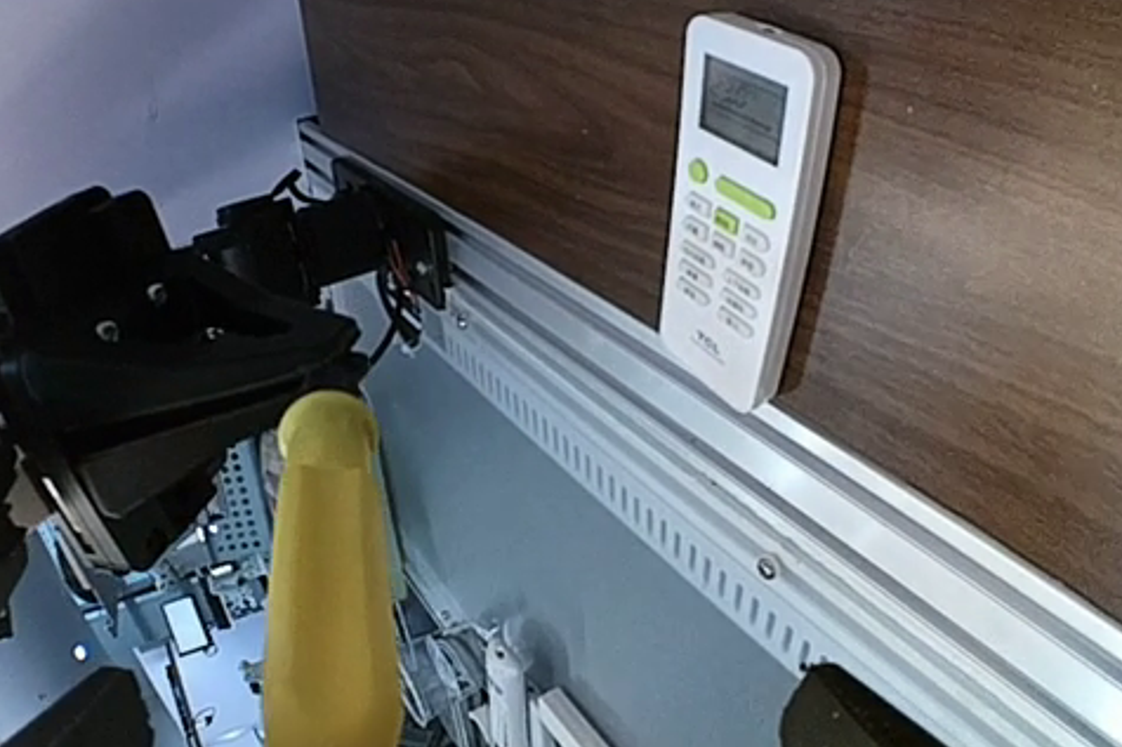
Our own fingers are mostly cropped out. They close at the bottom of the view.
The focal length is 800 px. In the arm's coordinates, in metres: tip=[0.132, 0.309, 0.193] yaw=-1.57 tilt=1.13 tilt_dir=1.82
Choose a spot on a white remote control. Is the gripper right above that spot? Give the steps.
White remote control: at (760, 86)
Where the gripper would land: (1110, 313)
Gap right in the picture ≈ -0.120 m
Gap up in the picture ≈ 0.013 m
Picture right, in the arm's axes = (cos(yaw), sin(yaw)) = (cos(-1.57), sin(-1.57)) = (0.001, -1.000)
Picture up, in the arm's axes = (-sin(yaw), cos(yaw)) = (1.000, 0.001)
Move = gap right × picture right + gap up × picture up = -0.120 × (0.001, -1.000) + 0.013 × (1.000, 0.001) = (0.013, 0.120) m
Goal = tip + move = (0.132, 0.309) + (0.013, 0.120) = (0.145, 0.429) m
Distance to move = √(0.013² + 0.120²) = 0.121 m
Lined up (within 0.02 m)? 0.121 ≥ 0.02, so no
